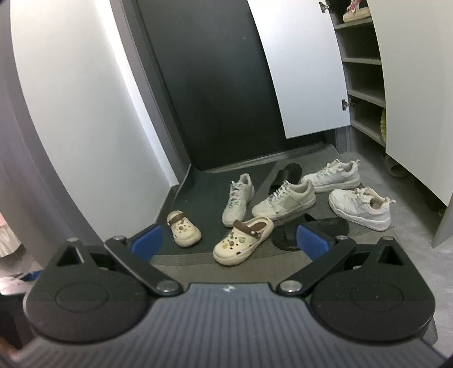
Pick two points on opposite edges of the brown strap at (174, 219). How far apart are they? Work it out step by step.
Physical size: about 9.1 cm
Edges: (167, 224), (184, 213)
Size in pixels = sqrt((184 - 167)^2 + (224 - 213)^2) = 20 px
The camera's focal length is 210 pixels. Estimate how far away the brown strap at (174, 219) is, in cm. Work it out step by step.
Depth = focal length * physical size / size in pixels = 210 * 9.1 / 20 = 95.5 cm
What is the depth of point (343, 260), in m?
0.071
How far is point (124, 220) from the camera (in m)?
0.761
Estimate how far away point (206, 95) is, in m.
1.180
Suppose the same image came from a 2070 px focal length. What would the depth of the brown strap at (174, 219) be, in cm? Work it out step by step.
Depth = focal length * physical size / size in pixels = 2070 * 9.1 / 20 = 941.9 cm
